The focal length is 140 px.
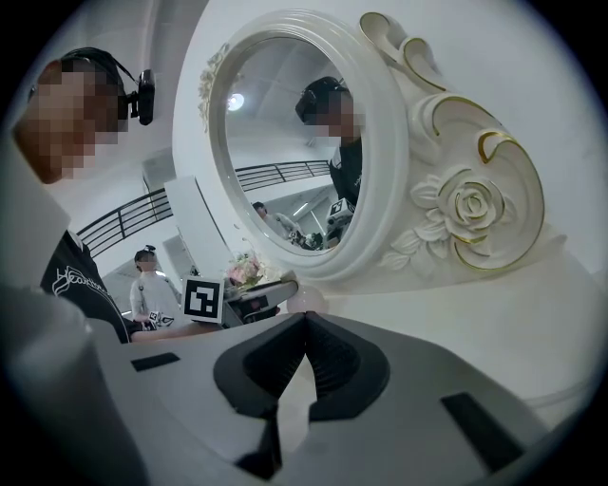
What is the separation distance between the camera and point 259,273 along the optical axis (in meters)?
0.54

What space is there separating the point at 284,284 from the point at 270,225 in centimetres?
23.7

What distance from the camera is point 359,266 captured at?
0.21 metres

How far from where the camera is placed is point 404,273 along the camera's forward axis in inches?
6.86

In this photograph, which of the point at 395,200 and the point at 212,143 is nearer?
the point at 395,200

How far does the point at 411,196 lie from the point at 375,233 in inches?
2.36

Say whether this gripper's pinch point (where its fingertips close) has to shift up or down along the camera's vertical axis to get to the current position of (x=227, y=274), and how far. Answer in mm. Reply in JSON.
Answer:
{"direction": "down", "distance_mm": 73}

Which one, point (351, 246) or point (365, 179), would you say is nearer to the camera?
point (365, 179)

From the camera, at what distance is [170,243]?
4.913 feet

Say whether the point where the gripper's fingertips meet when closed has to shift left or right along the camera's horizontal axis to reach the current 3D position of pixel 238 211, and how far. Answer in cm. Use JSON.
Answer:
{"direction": "left", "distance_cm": 21.1}

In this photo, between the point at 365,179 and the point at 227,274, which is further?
the point at 227,274

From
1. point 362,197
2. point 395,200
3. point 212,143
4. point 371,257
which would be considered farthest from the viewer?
point 212,143

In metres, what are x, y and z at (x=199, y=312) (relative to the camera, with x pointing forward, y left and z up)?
(0.167, 0.149, -0.102)

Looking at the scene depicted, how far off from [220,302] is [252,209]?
342 mm

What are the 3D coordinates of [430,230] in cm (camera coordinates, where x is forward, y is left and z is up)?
(12.9, -13.9, 1.3)

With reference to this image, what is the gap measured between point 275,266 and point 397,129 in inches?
15.84

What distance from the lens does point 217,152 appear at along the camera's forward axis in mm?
410

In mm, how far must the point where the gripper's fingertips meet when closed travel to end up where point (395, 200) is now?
145

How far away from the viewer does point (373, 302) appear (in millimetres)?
220

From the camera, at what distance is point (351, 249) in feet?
0.67

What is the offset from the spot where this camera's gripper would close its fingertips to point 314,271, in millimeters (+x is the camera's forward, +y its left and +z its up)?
(181, -28, -7)

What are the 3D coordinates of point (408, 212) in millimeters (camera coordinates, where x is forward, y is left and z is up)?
(139, -115, 33)

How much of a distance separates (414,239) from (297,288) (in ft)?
0.67

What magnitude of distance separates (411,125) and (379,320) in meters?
0.25

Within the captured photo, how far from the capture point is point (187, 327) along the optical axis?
16.8 cm

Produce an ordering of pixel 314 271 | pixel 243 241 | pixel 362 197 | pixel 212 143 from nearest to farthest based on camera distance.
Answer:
pixel 362 197
pixel 314 271
pixel 212 143
pixel 243 241

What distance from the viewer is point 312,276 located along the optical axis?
12.01 inches
